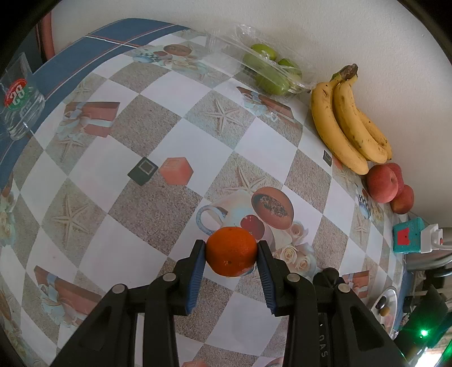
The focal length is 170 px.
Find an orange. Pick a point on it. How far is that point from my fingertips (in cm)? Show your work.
Where the fingertips would meet: pixel (228, 244), depth ≈ 13.1 cm
Orange: pixel (231, 251), depth ≈ 10.5 cm
Ahead = object depth - fingertip depth = 10.5 - 13.1 = -2.6 cm
Right of the fingertips ≈ 0.2 cm
Down from the fingertips ≈ -0.2 cm
Distance = sqrt(ahead^2 + right^2 + down^2) = sqrt((-2.6)^2 + 0.2^2 + (-0.2)^2) = 2.6 cm
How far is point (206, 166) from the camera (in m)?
0.17
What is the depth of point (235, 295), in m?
0.14
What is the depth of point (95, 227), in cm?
11.8
